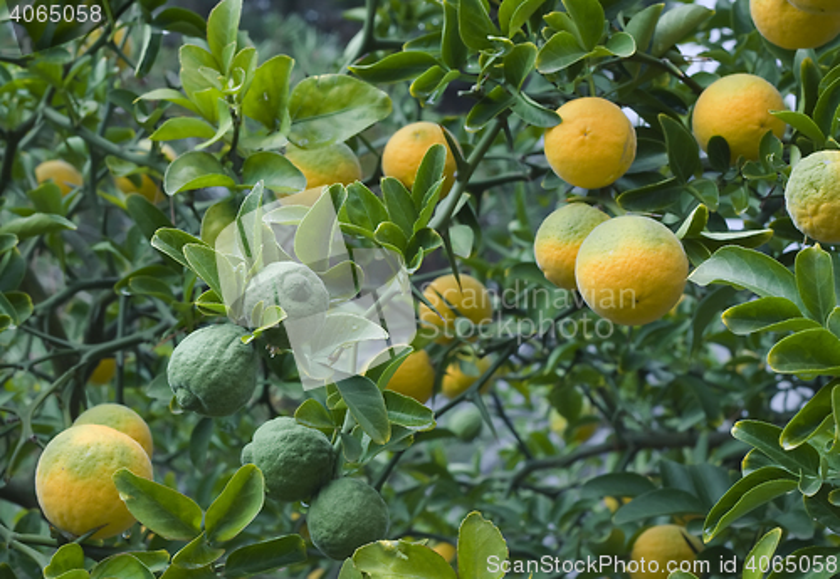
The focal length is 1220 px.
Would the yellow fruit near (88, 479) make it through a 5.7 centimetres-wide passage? yes
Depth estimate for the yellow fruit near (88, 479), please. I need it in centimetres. about 47.6 centimetres
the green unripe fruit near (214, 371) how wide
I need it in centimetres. about 3.3 centimetres
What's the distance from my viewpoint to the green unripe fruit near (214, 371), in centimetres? about 42.0 centimetres
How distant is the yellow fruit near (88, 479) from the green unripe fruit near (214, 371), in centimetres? about 9.3 centimetres
